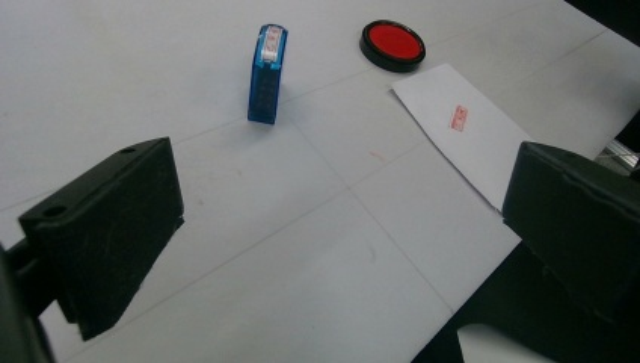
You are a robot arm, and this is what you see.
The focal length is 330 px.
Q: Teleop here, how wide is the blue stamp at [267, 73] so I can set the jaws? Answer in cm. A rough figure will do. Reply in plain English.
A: The width across the blue stamp at [267, 73] works out to 2 cm.
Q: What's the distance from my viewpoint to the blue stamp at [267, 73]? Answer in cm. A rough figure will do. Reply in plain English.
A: Looking through the camera, the blue stamp at [267, 73] is about 22 cm away.
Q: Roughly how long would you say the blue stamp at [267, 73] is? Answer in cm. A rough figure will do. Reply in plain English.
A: Judging from the image, the blue stamp at [267, 73] is about 7 cm long.
